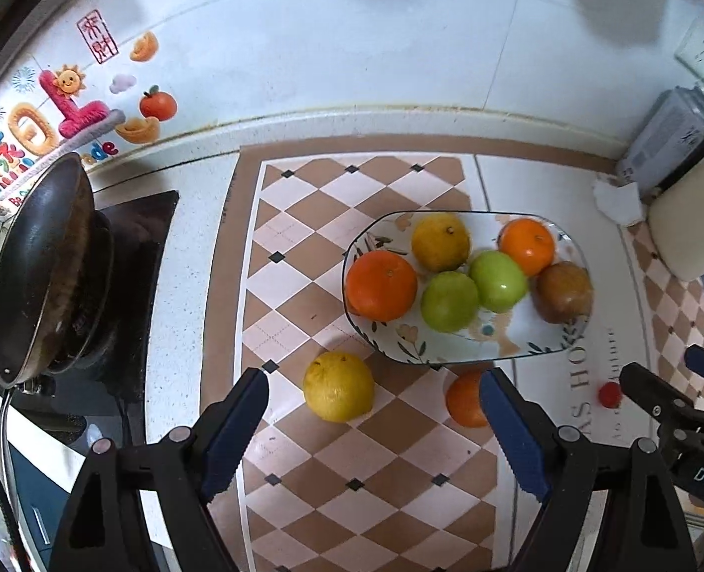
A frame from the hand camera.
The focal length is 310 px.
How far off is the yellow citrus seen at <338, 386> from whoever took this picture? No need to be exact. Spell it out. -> two hundred twenty-seven millimetres
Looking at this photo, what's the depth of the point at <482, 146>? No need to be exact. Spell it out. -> three hundred sixty-four millimetres
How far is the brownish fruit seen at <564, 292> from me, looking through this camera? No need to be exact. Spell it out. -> two hundred twenty-nine millimetres
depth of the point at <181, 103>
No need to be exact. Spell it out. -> three hundred five millimetres
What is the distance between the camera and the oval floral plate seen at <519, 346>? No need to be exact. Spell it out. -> two hundred fifty-nine millimetres
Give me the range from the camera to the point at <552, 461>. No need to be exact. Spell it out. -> fifty-eight millimetres
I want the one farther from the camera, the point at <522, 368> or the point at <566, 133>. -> the point at <566, 133>
